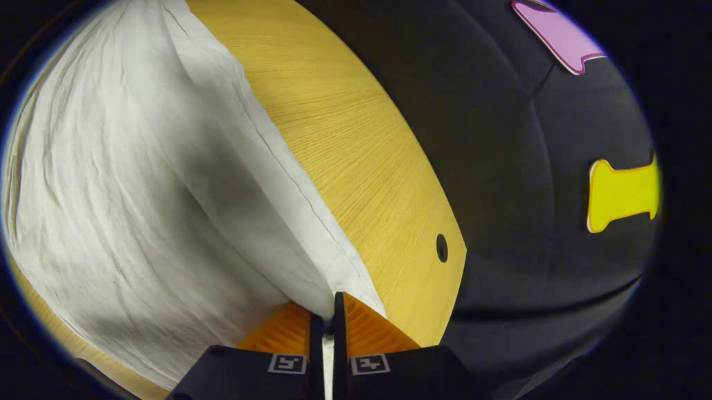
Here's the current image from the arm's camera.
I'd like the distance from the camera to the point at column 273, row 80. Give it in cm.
The range from the camera to the point at column 273, row 80 is 18.5 centimeters.
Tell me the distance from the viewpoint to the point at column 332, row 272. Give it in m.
The point at column 332, row 272 lies at roughly 0.161 meters from the camera.
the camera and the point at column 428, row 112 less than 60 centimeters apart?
yes
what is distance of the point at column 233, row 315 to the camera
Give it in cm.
From the viewpoint of this photo, the point at column 233, row 315 is 9.9 centimeters away.
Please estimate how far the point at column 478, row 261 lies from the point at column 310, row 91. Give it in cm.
Between the point at column 478, row 261 and the point at column 310, row 91, the distance is 58.1 centimeters.
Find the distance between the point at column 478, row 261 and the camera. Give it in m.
The distance from the camera to the point at column 478, row 261 is 0.514 meters.
